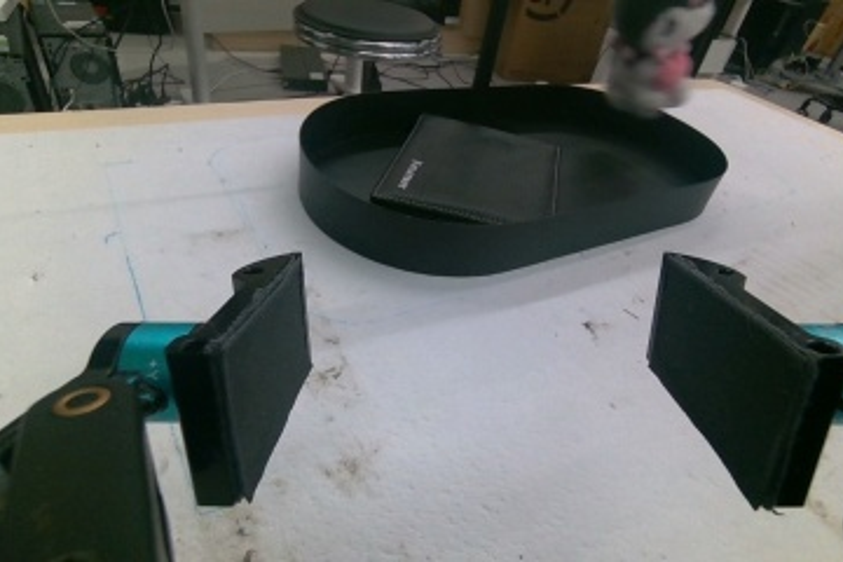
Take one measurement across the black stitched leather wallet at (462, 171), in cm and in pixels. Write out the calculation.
Actual span ≈ 9.6 cm
Edges: (395, 160), (556, 187)
Apparent span = sqrt((556 - 395)^2 + (187 - 160)^2) = 163 px
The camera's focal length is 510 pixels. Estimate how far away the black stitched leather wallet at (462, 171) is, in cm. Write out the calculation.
Distance = focal length * actual span / apparent span = 510 * 9.6 / 163 = 30.0 cm
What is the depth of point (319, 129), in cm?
29.8
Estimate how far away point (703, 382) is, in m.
0.09
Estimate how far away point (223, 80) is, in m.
1.96
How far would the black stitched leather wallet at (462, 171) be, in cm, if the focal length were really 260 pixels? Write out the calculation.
Distance = focal length * actual span / apparent span = 260 * 9.6 / 163 = 15.3 cm
